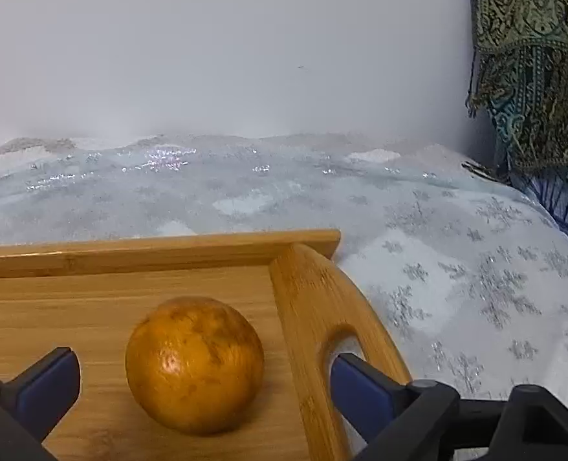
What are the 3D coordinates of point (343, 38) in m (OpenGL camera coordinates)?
(0.079, 0.234, -0.556)

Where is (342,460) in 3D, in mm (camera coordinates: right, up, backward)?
(24, -84, -163)

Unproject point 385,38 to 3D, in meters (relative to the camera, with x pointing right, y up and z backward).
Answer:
(0.134, 0.238, -0.563)

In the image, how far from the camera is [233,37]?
534 millimetres

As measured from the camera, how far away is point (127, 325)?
0.742ft

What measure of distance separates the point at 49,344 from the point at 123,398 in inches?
2.11

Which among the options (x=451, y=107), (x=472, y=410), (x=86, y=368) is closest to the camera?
(x=472, y=410)

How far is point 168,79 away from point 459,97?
0.39 metres

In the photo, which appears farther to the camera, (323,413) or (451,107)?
(451,107)

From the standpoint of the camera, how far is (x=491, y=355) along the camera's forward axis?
0.774 feet

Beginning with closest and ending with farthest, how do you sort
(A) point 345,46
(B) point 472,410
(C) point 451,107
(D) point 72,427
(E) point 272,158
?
(B) point 472,410
(D) point 72,427
(E) point 272,158
(A) point 345,46
(C) point 451,107

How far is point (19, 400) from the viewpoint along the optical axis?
0.287 ft

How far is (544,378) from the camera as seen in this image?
0.22 metres

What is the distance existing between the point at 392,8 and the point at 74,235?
461mm

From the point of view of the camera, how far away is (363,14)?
1.784 feet

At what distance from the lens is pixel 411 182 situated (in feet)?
1.41

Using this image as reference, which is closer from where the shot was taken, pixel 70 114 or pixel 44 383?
pixel 44 383

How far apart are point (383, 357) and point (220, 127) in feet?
1.51

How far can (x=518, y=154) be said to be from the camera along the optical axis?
1.541 feet

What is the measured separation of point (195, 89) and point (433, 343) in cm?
43.2

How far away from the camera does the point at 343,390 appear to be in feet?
0.41

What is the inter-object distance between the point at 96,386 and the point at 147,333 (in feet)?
0.16
